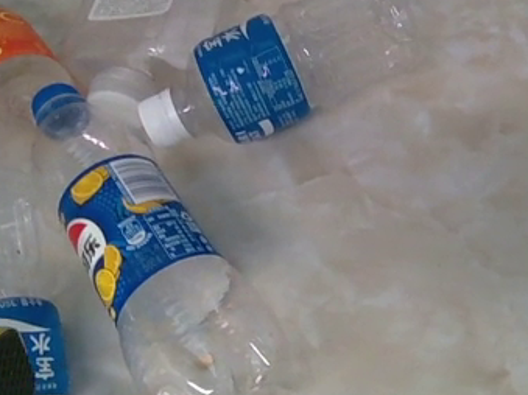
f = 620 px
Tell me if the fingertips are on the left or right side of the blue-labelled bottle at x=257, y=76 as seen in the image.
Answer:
right
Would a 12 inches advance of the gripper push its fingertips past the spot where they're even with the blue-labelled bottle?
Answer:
Yes.
